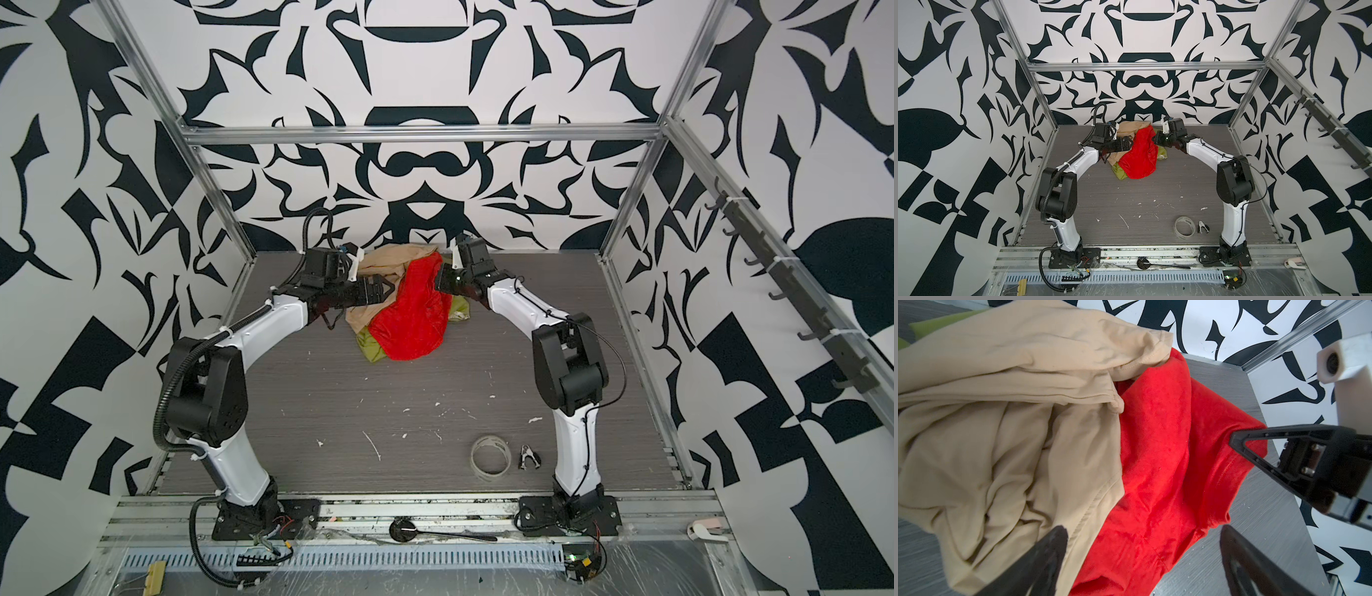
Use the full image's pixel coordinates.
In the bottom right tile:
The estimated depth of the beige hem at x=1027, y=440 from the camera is 6 inches.
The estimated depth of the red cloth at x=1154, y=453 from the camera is 8 inches.
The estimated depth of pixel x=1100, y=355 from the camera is 8 inches.
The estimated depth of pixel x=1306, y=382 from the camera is 21 inches.
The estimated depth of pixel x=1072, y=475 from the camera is 6 inches.
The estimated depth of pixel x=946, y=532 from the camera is 5 inches.
